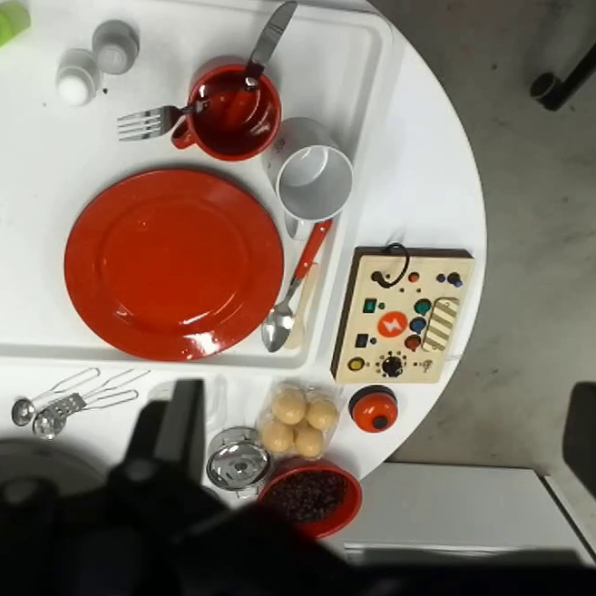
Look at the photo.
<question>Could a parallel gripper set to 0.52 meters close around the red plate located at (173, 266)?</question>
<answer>yes</answer>
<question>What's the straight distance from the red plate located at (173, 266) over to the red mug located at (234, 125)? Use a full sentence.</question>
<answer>A string stretched from the red plate located at (173, 266) to the red mug located at (234, 125) would measure 19 centimeters.</answer>
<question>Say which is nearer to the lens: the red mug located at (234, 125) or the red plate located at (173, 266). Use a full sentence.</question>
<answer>Of the red mug located at (234, 125) and the red plate located at (173, 266), the camera is closer to the red mug.</answer>
